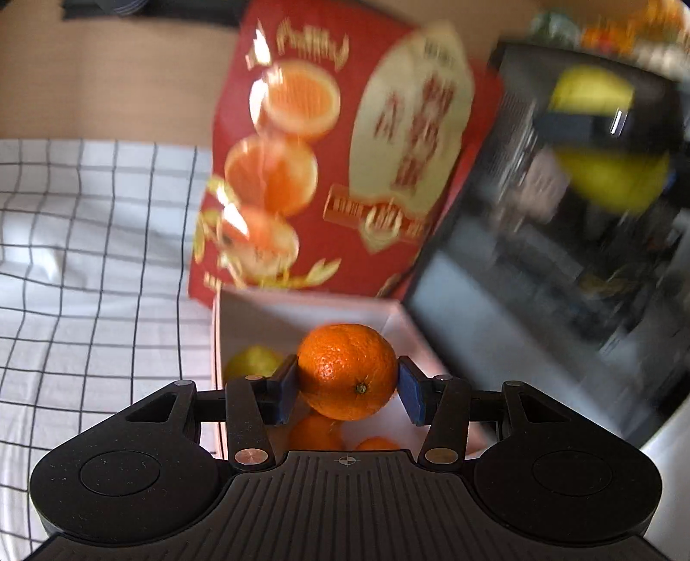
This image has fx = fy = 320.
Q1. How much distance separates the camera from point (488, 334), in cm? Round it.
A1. 32

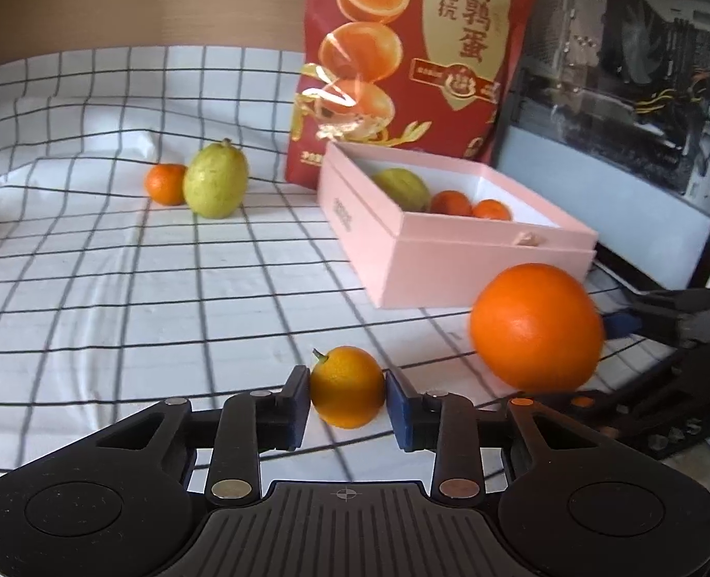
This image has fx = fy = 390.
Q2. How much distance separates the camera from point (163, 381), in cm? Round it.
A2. 17

